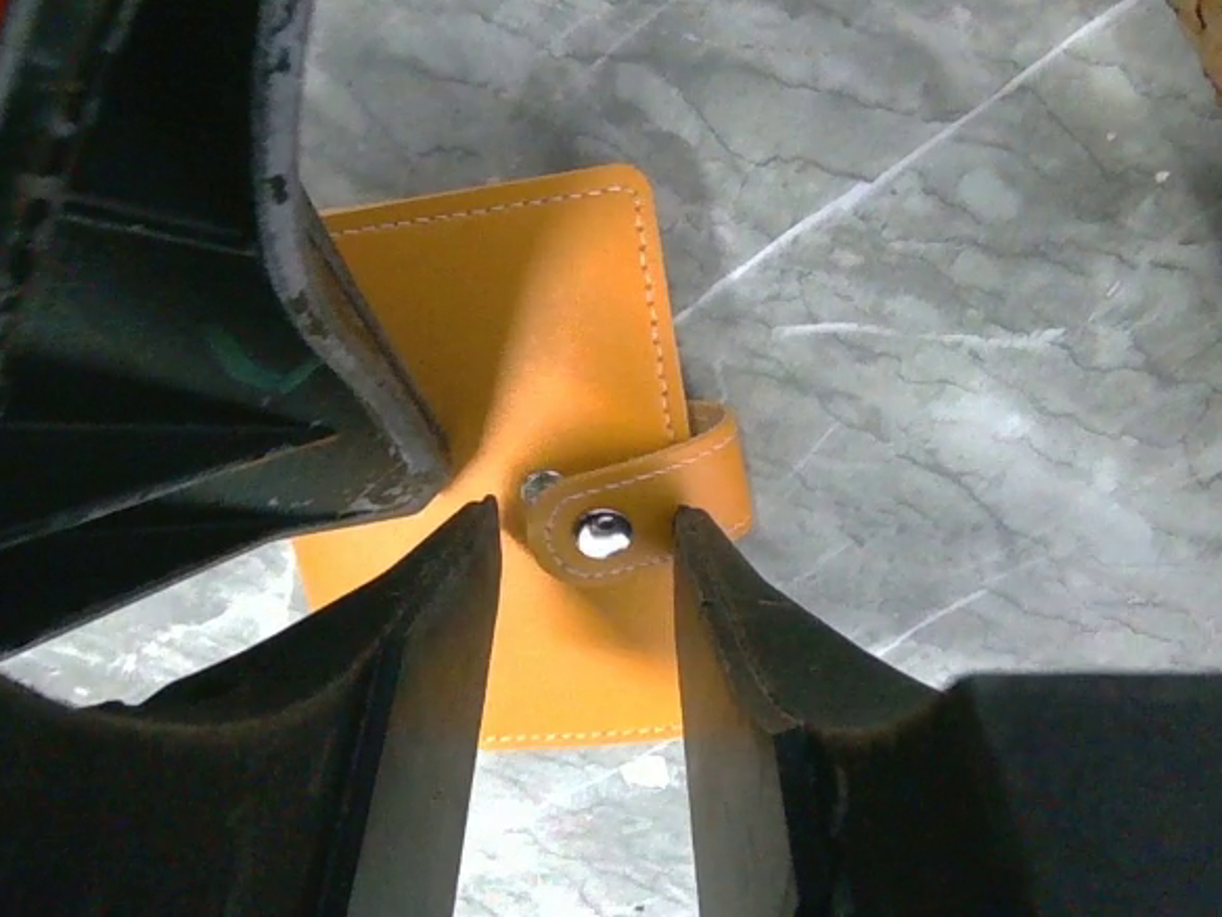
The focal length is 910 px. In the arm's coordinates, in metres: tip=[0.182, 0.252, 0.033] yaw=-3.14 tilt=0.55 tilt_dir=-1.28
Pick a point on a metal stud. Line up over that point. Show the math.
Metal stud: pixel (603, 528)
Going straight down, the gripper lands at: (582, 524)
Error right in the picture: about 0.003 m
Error up in the picture: about 0.000 m
Picture right, in the arm's axes = (cos(yaw), sin(yaw)) = (cos(-3.14), sin(-3.14)) = (-1.000, -0.002)
Picture up, in the arm's axes = (-sin(yaw), cos(yaw)) = (0.002, -1.000)
Move = error right * picture right + error up * picture up = 0.003 * (-1.000, -0.002) + 0.000 * (0.002, -1.000) = (-0.003, 0.000) m
Target = tip + move = (0.182, 0.252) + (-0.003, 0.000) = (0.179, 0.252) m
Length of the move = sqrt((-0.003)^2 + 0.000^2) = 0.003 m
Lined up before moving (within 0.02 m)? 0.003 < 0.02, so yes
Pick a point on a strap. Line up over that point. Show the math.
Strap: pixel (695, 472)
Going straight down, the gripper lands at: (582, 524)
Error right in the picture: about 0.017 m
Error up in the picture: about 0.009 m
Picture right, in the arm's axes = (cos(yaw), sin(yaw)) = (cos(-3.14), sin(-3.14)) = (-1.000, -0.002)
Picture up, in the arm's axes = (-sin(yaw), cos(yaw)) = (0.002, -1.000)
Move = error right * picture right + error up * picture up = 0.017 * (-1.000, -0.002) + 0.009 * (0.002, -1.000) = (-0.017, -0.009) m
Target = tip + move = (0.182, 0.252) + (-0.017, -0.009) = (0.165, 0.243) m
Length of the move = sqrt((-0.017)^2 + (-0.009)^2) = 0.019 m
Lined up before moving (within 0.02 m)? 0.019 < 0.02, so yes
